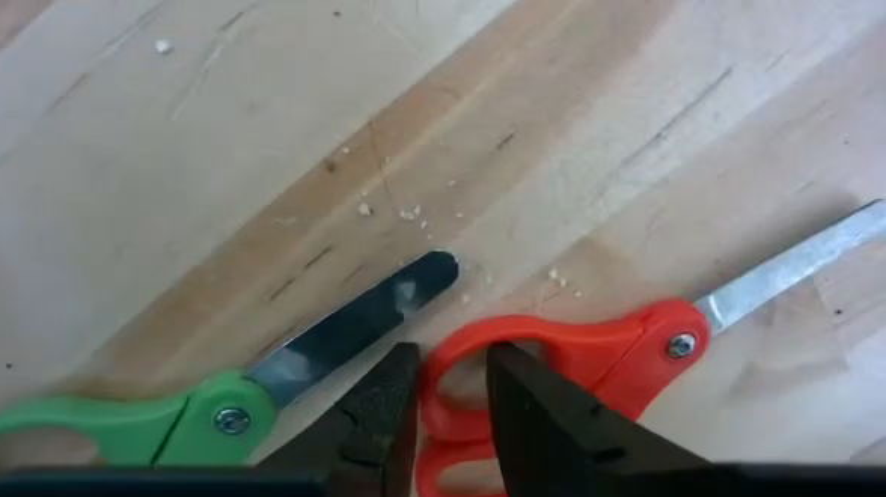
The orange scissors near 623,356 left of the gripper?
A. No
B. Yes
A.
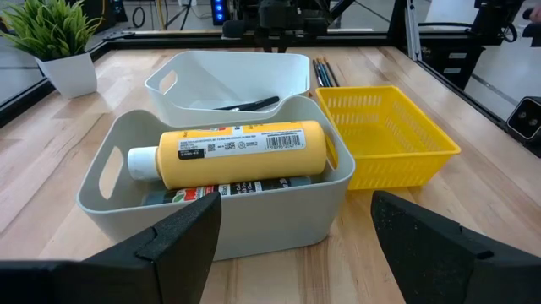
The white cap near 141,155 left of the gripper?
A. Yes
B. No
A.
